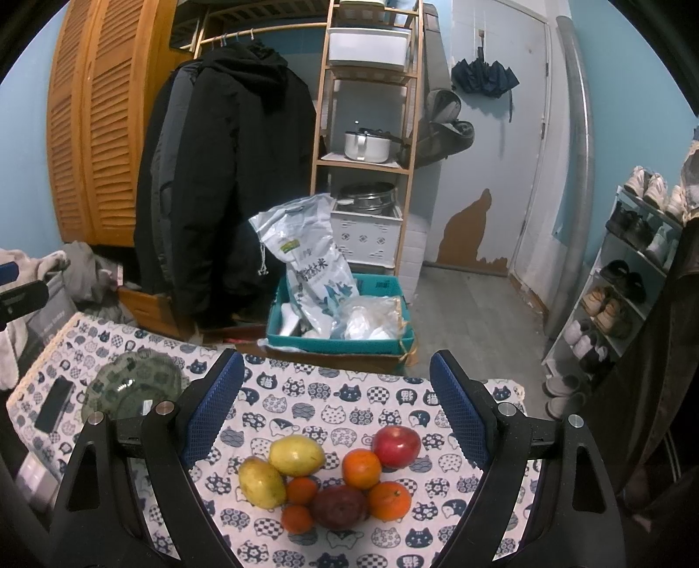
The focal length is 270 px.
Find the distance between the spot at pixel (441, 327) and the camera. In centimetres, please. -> 121.6 centimeters.
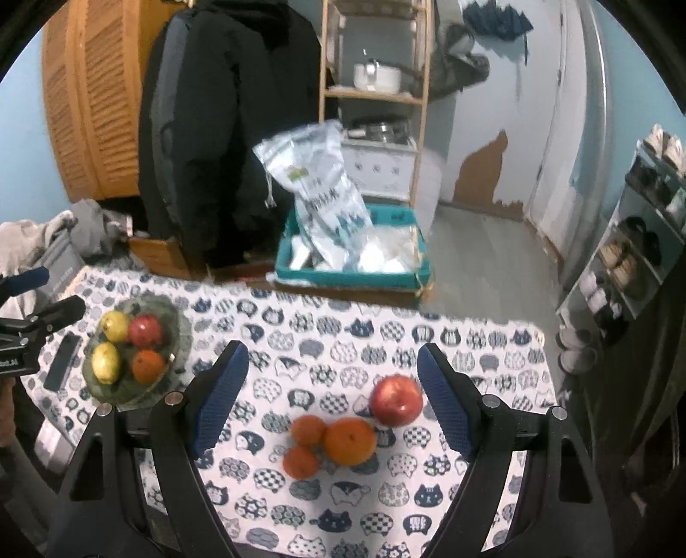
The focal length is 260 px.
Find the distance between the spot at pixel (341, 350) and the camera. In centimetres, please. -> 41.5 centimeters.
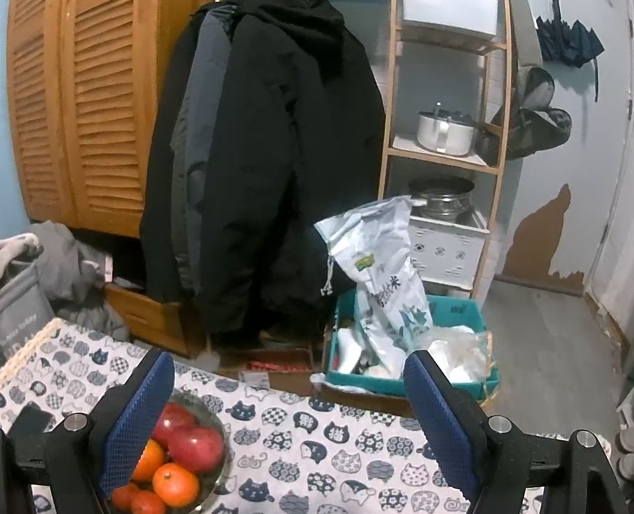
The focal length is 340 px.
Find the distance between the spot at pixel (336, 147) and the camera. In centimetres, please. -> 67.4 centimeters.
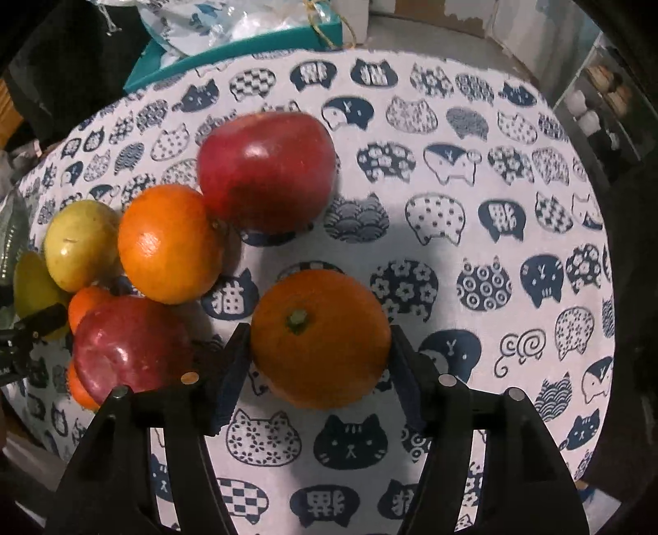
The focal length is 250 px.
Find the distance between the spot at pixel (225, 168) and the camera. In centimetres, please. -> 9.8 centimeters.
